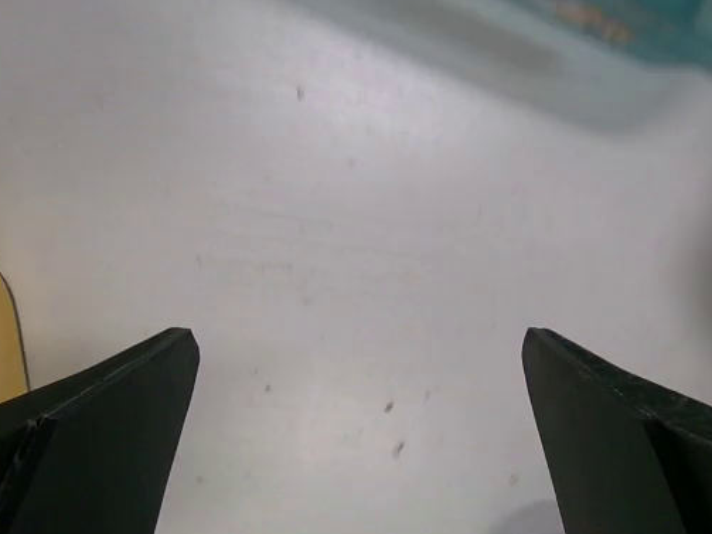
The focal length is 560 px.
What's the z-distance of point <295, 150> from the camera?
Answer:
28.1 centimeters.
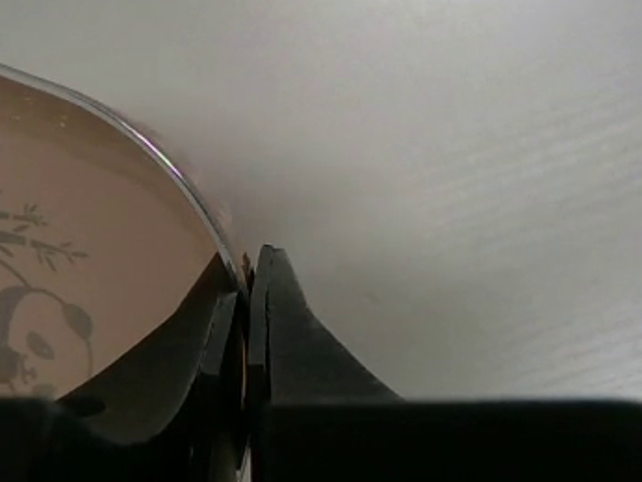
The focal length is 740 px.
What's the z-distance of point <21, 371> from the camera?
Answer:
17.4 centimeters.
